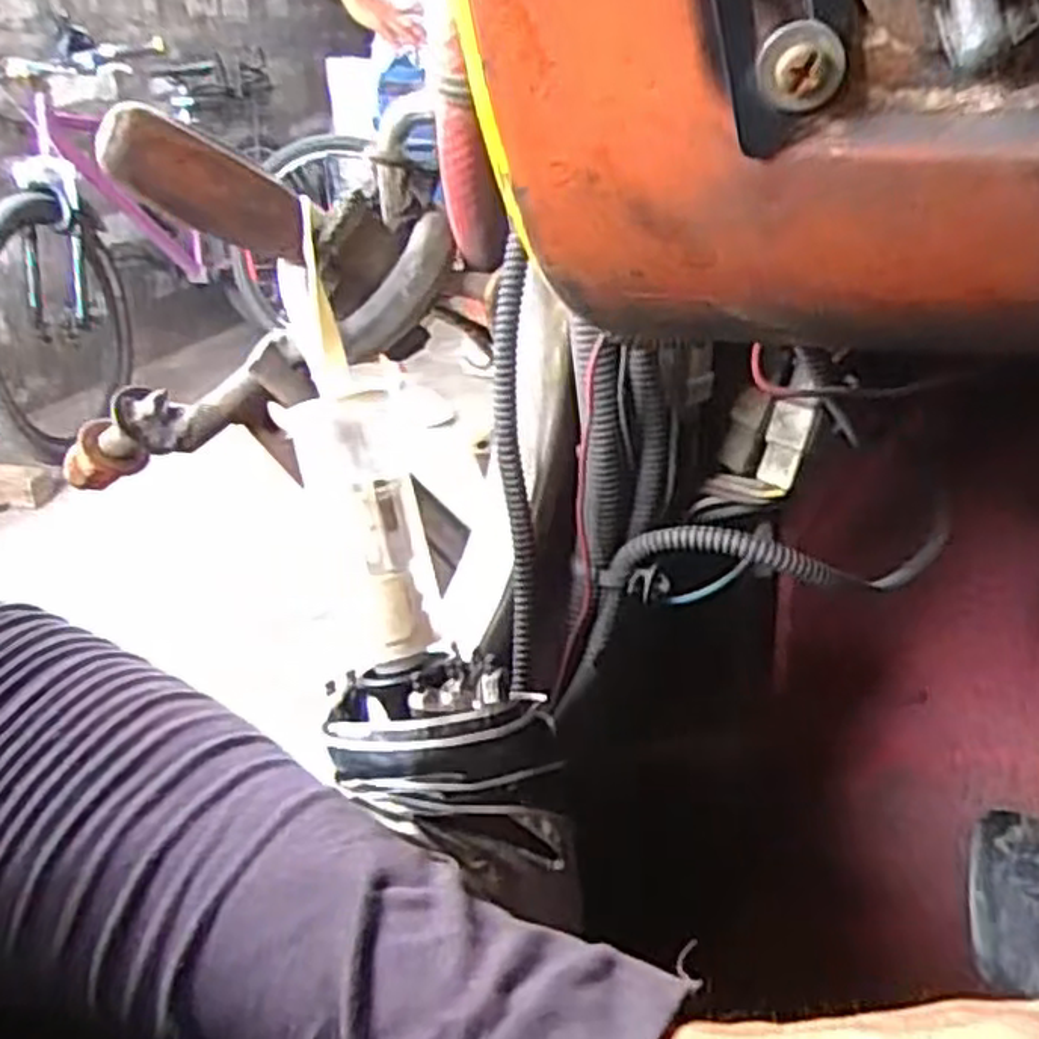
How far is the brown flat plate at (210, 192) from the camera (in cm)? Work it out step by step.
Edges: (99, 127), (301, 239)
Physical size ≈ 7.3 cm
Size in pixels = √((301 − 99)² + (239 − 127)²) = 231 px
Focal length ≈ 960 px
Distance = focal length × physical size ÷ size in pixels = 960 × 7.3 ÷ 231 = 30.3 cm
